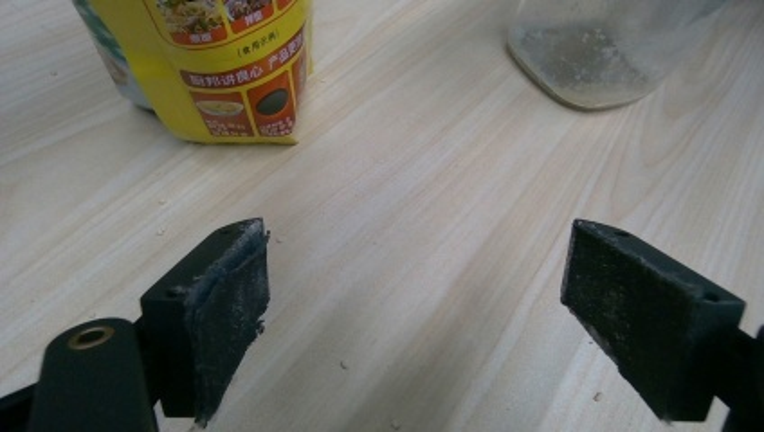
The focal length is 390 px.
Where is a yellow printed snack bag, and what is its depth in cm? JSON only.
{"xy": [211, 56], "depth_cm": 11.1}
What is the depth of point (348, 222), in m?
0.150
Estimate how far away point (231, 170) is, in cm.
15.7
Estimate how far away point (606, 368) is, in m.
0.129
